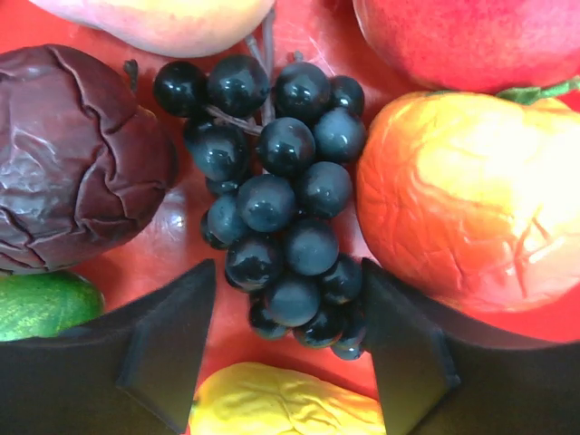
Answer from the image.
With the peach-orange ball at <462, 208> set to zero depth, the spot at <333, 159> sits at 3 cm.
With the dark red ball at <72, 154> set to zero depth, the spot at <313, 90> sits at 2 cm.
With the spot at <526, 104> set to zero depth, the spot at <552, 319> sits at 9 cm.
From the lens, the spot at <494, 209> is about 8 cm away.
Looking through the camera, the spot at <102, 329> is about 8 cm away.
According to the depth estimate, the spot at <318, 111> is 11 cm from the camera.
